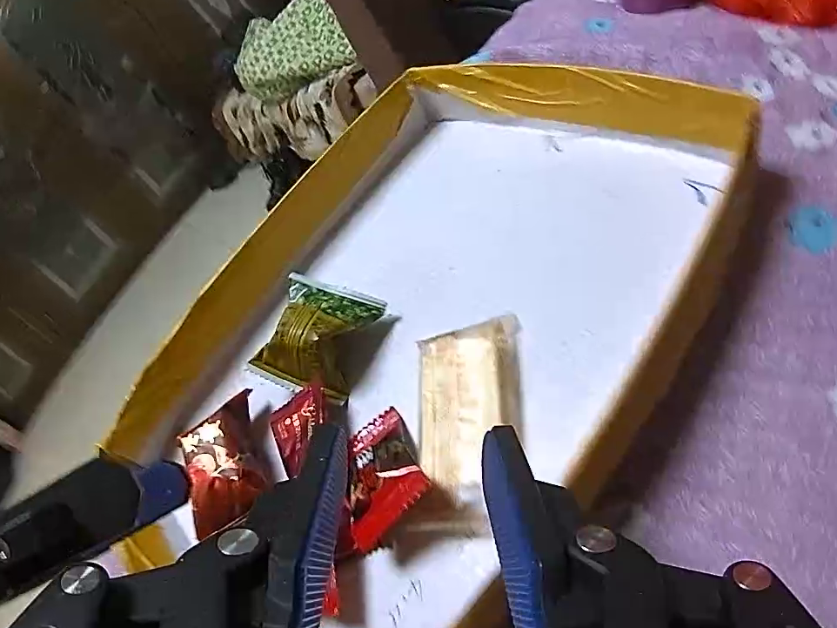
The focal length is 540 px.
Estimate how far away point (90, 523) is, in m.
0.10
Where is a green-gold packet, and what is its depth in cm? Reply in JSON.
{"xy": [320, 334], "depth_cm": 24.3}
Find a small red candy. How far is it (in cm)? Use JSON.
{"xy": [385, 474], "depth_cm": 19.2}
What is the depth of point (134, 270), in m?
2.82
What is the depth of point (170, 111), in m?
2.73
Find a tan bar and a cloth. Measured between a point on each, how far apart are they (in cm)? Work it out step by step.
Tan bar: at (468, 382), depth ≈ 21.2 cm
Cloth: at (814, 501), depth ≈ 12.6 cm
Offset across the image ≈ 11.1 cm
Depth offset = 21.2 - 12.6 = 8.6 cm
Total distance = √(offset across the image² + depth offset²) = √(11.1² + 8.6²) = 14.0 cm
